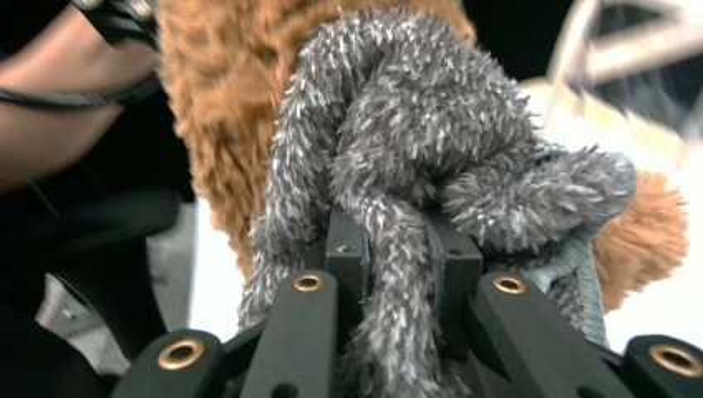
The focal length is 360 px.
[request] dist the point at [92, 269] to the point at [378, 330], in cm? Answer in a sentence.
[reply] In the real scene, the point at [92, 269] and the point at [378, 330] are separated by 46.4 cm, point to point.
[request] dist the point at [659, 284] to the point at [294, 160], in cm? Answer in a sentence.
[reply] In the real scene, the point at [659, 284] and the point at [294, 160] are separated by 31.9 cm, point to point.
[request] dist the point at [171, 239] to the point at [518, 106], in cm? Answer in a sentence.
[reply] In the real scene, the point at [171, 239] and the point at [518, 106] are separated by 164.6 cm, point to point.
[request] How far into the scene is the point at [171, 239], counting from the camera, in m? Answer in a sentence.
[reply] The range from the camera to the point at [171, 239] is 1.514 m.
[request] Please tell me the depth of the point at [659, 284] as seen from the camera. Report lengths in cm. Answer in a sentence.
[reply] From the lens, the point at [659, 284] is about 27.3 cm away.
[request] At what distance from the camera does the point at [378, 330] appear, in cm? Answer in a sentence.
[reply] The camera is separated from the point at [378, 330] by 7.0 cm.
